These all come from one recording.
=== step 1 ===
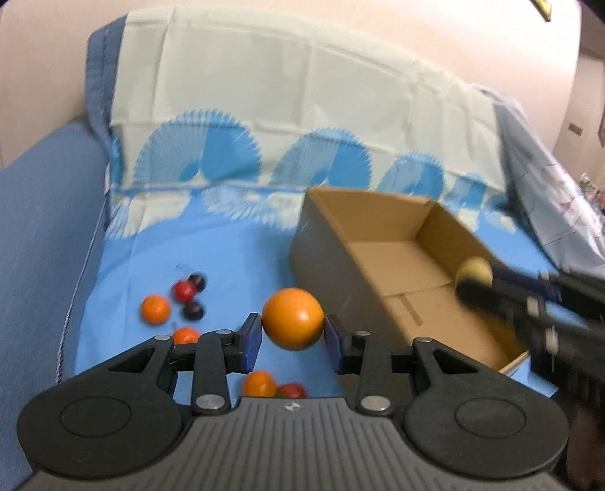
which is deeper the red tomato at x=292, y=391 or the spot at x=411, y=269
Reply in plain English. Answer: Looks like the spot at x=411, y=269.
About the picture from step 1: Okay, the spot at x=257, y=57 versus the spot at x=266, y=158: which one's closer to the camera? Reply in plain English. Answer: the spot at x=257, y=57
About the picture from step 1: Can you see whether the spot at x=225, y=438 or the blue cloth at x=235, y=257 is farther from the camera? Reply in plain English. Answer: The blue cloth at x=235, y=257 is deeper.
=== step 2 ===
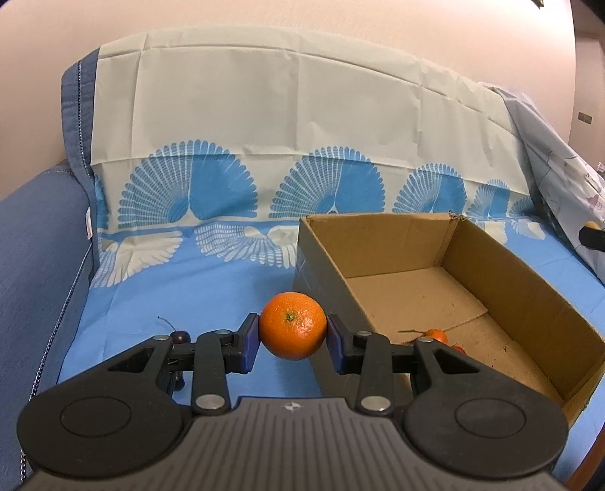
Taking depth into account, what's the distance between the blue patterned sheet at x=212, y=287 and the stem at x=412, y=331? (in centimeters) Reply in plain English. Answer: Approximately 28.3cm.
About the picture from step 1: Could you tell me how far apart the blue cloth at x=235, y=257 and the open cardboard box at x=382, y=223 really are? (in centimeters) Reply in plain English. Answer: Roughly 27.2cm.
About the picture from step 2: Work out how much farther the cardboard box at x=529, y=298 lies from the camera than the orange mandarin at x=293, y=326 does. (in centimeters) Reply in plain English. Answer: 15.0cm farther.
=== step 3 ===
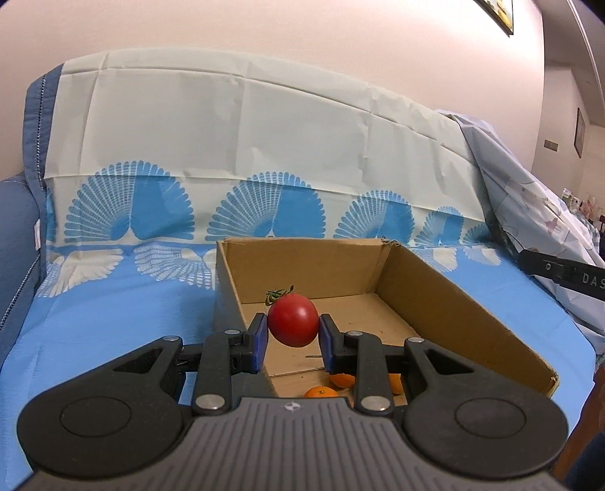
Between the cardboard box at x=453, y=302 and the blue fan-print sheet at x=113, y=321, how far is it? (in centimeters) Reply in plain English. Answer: My estimate is 47.0cm.
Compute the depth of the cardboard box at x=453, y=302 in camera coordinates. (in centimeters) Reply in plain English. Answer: That's 33.6cm.
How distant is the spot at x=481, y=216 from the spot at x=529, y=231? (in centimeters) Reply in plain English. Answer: It's about 21.3cm.
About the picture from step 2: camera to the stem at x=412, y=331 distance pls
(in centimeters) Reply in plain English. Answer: 32.7cm, roughly.
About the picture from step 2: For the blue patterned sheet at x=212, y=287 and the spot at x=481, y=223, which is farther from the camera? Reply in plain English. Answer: The spot at x=481, y=223 is the farther one.
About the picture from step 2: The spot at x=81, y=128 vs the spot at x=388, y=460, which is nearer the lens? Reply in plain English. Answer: Going with the spot at x=388, y=460.
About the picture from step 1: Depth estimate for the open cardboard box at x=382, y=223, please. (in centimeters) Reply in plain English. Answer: Maybe 50.2cm.
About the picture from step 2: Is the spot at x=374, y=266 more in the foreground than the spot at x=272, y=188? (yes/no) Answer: Yes
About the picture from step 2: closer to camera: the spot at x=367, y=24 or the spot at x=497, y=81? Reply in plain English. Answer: the spot at x=367, y=24
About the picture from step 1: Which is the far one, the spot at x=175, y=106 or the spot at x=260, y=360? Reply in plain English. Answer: It's the spot at x=175, y=106.
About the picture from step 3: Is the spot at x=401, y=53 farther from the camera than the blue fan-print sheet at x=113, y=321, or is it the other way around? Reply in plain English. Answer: It would be the spot at x=401, y=53.
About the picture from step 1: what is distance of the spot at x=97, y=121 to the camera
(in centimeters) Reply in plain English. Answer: Around 40.9cm.
